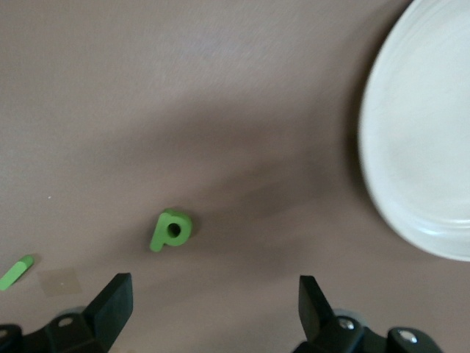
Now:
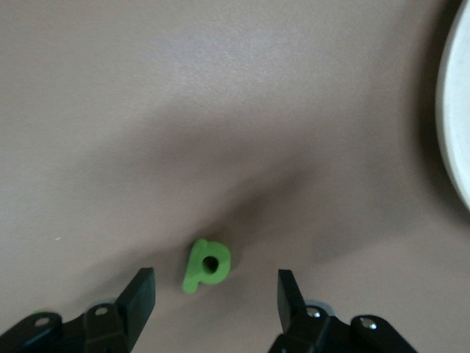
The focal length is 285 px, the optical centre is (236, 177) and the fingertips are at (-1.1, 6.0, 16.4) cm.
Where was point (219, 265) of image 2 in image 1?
[181, 231]
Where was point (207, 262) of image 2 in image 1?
[171, 227]
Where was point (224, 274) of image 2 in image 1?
[185, 239]
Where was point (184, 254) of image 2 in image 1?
[153, 219]
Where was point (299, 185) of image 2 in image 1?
[254, 174]
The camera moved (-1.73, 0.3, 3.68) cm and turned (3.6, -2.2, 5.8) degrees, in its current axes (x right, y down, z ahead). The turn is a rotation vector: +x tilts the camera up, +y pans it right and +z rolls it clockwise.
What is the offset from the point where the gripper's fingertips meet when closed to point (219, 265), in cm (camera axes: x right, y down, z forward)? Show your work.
In image 1: (181, 231)
Lens distortion: small
Corrected for the turn = (181, 231) rotated by (-3.6, 2.2, -5.8) degrees = (198, 254)
Parallax in x = 198 − 219 = -21 px
Pixels from centre = 198 − 236 = -38 px
Depth = (focal length × move right − pixels from centre × move ahead) / parallax = (285 × (-1.73) − (-38) × 3.68) / (-21) = (-493.05 − (-139.84)) / (-21) = -353.21 / (-21) = 16.8 cm
Right of the camera = (x − centre x) × depth / focal length = (219 − 236) × 16.8 / 285 = -1.0 cm
Down from the camera = (y − centre y) × depth / focal length = (265 − 177) × 16.8 / 285 = 5.2 cm
From the fingertips = (right, down, depth) − fingertips = (-1.0, 5.2, 16.8) − (-1.1, 6.0, 16.4) = (0.1, -0.8, 0.4) cm
Between the fingers? maybe
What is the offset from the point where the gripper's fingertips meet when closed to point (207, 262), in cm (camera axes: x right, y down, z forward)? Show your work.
In image 1: (171, 227)
Lens distortion: small
Corrected for the turn = (171, 227) rotated by (-3.6, 2.2, -5.8) degrees = (188, 251)
Parallax in x = 188 − 207 = -19 px
Pixels from centre = 188 − 236 = -48 px
Depth = (focal length × move right − pixels from centre × move ahead) / parallax = (285 × (-1.73) − (-48) × 3.68) / (-19) = (-493.05 − (-176.64)) / (-19) = -316.41 / (-19) = 16.7 cm
Right of the camera = (x − centre x) × depth / focal length = (207 − 236) × 16.7 / 285 = -1.7 cm
Down from the camera = (y − centre y) × depth / focal length = (262 − 177) × 16.7 / 285 = 5.0 cm
From the fingertips = (right, down, depth) − fingertips = (-1.7, 5.0, 16.7) − (-1.1, 6.0, 16.4) = (-0.6, -1.0, 0.3) cm
Between the fingers? yes
